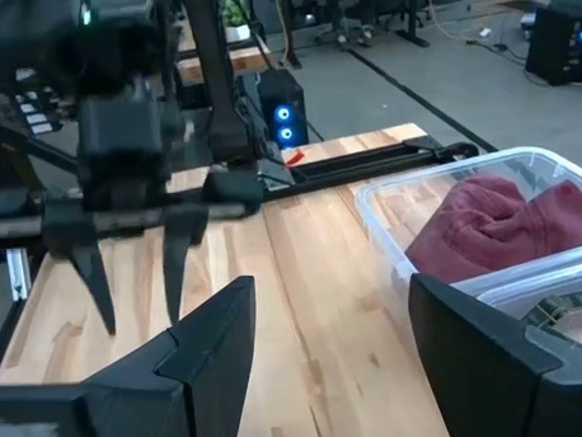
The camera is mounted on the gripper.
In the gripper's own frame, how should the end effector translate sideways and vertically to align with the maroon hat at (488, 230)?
Right: 16.6 cm; down: 8.6 cm
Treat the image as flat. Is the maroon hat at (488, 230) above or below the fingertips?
Above
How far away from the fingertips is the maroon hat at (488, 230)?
Roughly 32.9 cm
